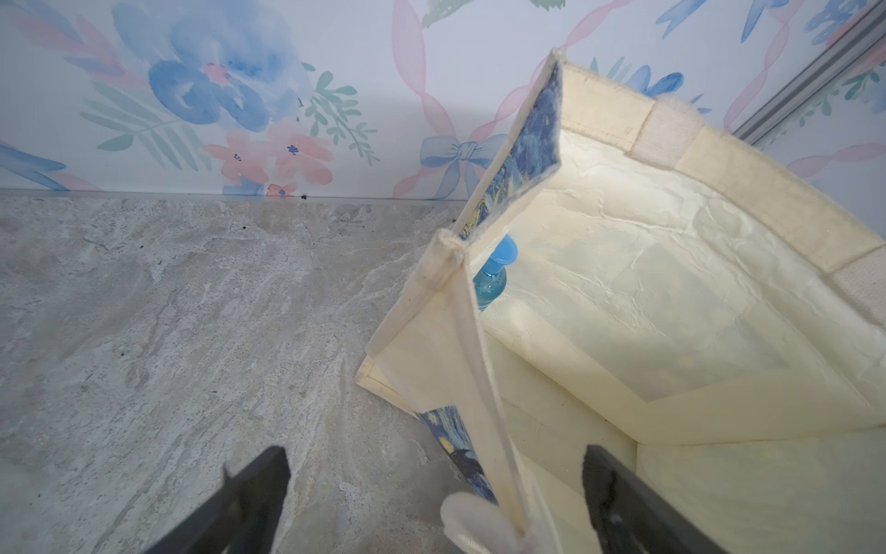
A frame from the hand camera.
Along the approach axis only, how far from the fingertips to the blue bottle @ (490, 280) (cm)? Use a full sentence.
Along where the gripper points, the separation between its tips and the blue bottle @ (490, 280) is 18.3 centimeters.
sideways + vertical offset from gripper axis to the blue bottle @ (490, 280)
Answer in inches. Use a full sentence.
Aligning the claw with the blue bottle @ (490, 280) in the gripper frame takes 1.9 inches right and 1.4 inches down.
